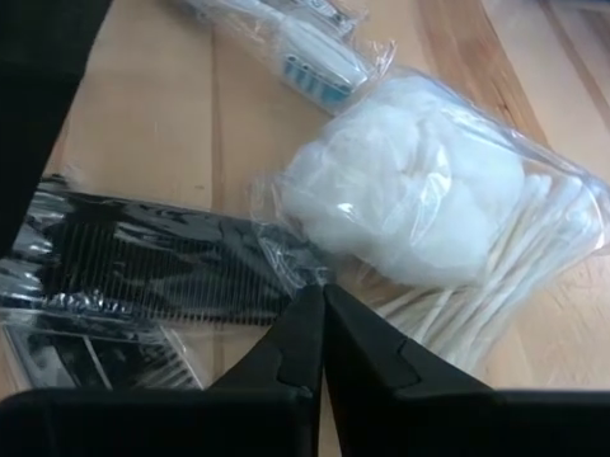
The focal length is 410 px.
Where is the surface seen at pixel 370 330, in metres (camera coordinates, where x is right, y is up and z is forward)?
(0.012, -0.019, 0.077)

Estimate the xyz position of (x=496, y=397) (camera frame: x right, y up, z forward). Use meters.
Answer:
(0.016, -0.014, 0.035)

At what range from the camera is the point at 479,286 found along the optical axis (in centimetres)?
13.2

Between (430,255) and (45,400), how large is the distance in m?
0.103

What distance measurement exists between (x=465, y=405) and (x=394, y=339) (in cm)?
3.5

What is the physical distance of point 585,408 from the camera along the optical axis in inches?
1.39

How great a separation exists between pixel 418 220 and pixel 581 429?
0.287 ft

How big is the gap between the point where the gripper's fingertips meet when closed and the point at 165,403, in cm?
7.9

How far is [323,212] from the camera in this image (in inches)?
4.58

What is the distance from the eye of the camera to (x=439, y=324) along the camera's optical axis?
0.125 m

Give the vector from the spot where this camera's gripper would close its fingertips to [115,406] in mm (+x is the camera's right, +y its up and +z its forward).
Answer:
(-21, 5, -77)

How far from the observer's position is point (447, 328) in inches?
4.93

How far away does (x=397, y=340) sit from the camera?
0.073 m

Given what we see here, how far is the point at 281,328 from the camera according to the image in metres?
0.077

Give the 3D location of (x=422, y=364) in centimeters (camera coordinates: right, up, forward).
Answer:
(1.8, -2.1, 6.5)

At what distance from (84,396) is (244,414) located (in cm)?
1.3

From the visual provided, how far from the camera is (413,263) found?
0.117 m

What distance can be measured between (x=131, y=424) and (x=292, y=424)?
1.4 cm

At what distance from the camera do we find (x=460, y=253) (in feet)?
0.401
